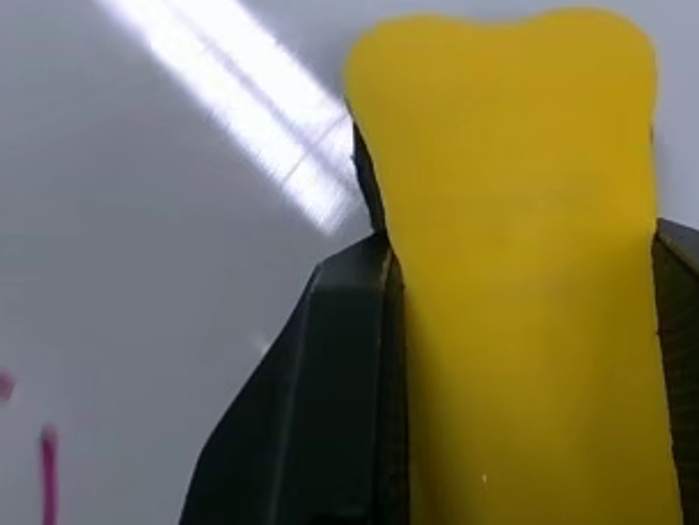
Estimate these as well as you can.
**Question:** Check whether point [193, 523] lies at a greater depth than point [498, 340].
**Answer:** No

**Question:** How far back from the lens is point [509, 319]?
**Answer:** Approximately 9.2 cm

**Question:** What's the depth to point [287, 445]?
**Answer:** Approximately 6.8 cm

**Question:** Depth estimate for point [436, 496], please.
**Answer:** Approximately 9.1 cm

